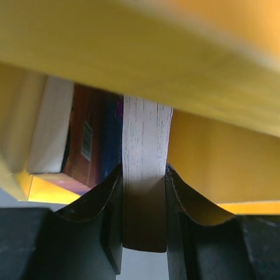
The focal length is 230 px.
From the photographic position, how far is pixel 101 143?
0.224 meters

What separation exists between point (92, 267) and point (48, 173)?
98 millimetres

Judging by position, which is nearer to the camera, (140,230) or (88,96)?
(140,230)

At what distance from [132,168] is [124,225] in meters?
0.032

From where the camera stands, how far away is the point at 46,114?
6.40 inches

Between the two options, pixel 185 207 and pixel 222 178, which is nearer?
pixel 185 207

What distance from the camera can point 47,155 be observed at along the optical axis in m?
0.154

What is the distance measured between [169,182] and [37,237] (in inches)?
3.17

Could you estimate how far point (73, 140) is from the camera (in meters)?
0.167

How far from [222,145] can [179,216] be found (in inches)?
5.24

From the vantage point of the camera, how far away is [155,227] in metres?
0.123

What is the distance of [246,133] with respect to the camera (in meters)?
0.171

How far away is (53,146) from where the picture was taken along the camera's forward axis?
15.5 cm

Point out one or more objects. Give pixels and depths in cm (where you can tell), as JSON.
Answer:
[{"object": "book", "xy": [146, 131], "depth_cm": 11.4}, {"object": "shelf", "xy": [245, 52]}]

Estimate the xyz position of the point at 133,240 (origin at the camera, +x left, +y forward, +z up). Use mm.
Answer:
(4, 123, -54)

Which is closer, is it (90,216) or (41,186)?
(90,216)

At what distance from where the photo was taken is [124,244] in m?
0.123

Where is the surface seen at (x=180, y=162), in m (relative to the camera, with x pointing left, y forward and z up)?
(-0.042, 0.238, -0.023)
